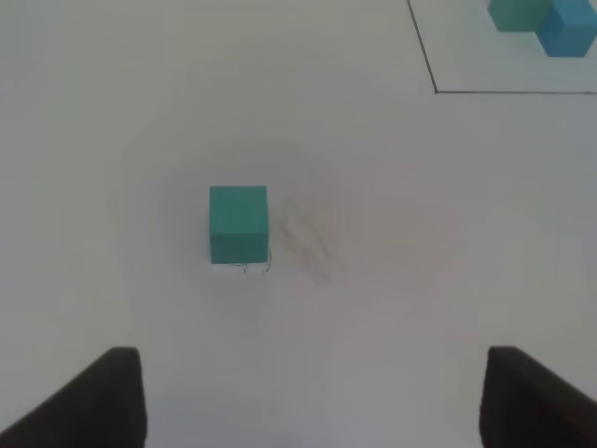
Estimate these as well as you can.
How far must I translate sideways so my jaws align with the teal cube at (239, 223) in cm?
=> left 4.5
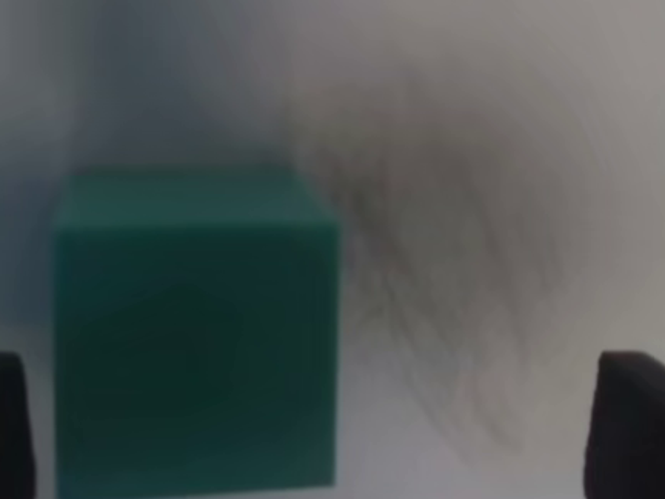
How far must I translate sideways so my jaws align with the teal-green block at (197, 277) in cm?
=> left 1.7
